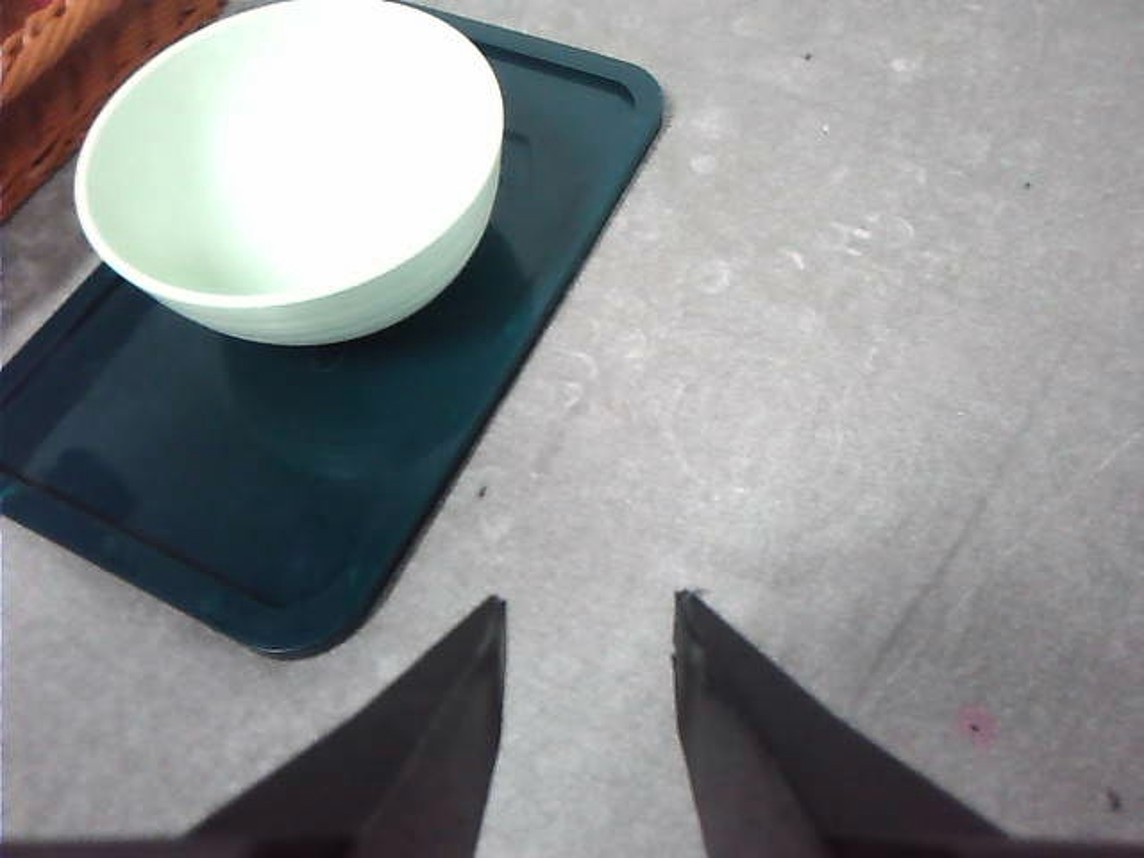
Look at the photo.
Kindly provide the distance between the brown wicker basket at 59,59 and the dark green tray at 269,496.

0.175 meters

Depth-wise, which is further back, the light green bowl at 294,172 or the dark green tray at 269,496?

the light green bowl

